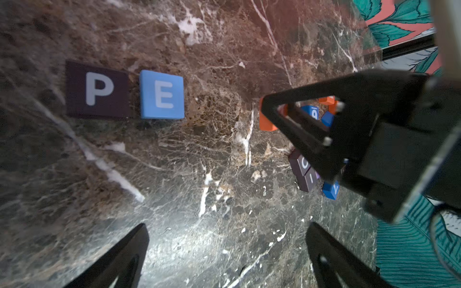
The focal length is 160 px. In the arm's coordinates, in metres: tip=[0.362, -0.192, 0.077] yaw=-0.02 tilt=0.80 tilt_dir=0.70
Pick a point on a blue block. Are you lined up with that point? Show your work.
Blue block: at (160, 86)
Going straight down, the gripper lands at: (184, 202)
Offset right in the image ~ -0.026 m
Offset up in the image ~ 0.088 m
Image right, in the arm's axes = (cos(yaw), sin(yaw)) = (cos(-0.02), sin(-0.02)) = (1.000, -0.020)
Image up, in the arm's axes = (-sin(yaw), cos(yaw)) = (0.020, 1.000)
Move = offset right * image right + offset up * image up = -0.026 * (1.000, -0.020) + 0.088 * (0.020, 1.000) = (-0.024, 0.089) m
New position = tip + move = (0.362, -0.192) + (-0.024, 0.089) = (0.338, -0.103) m
Length of the move = sqrt((-0.024)**2 + 0.089**2) = 0.092 m
Lined up (within 0.02 m)? 0.092 >= 0.02, so no
